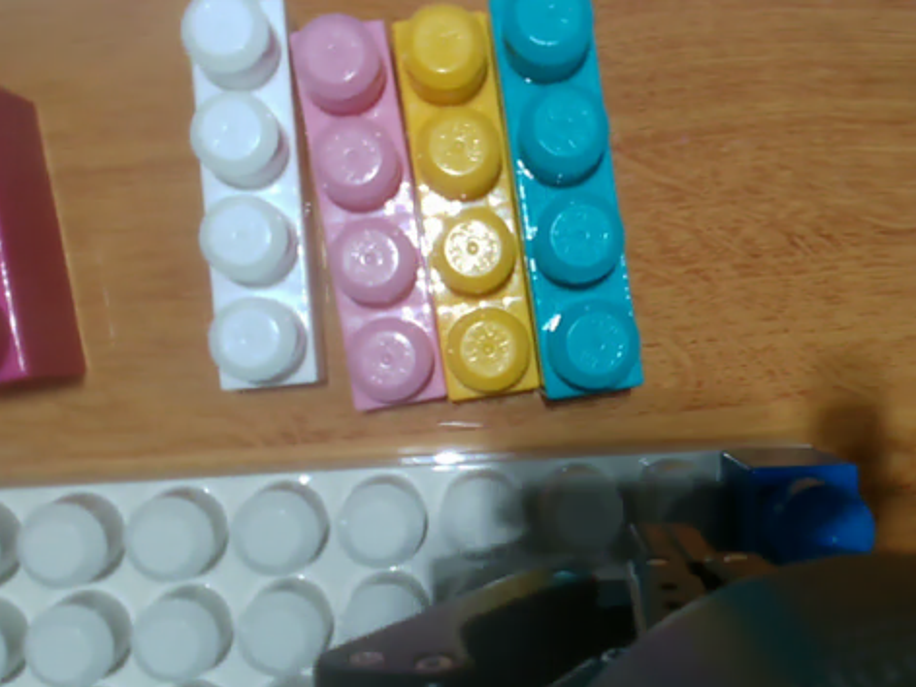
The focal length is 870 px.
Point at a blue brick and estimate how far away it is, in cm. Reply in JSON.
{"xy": [548, 125], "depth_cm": 25.5}
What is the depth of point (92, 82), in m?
0.30
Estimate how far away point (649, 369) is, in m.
0.31
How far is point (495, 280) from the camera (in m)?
0.28
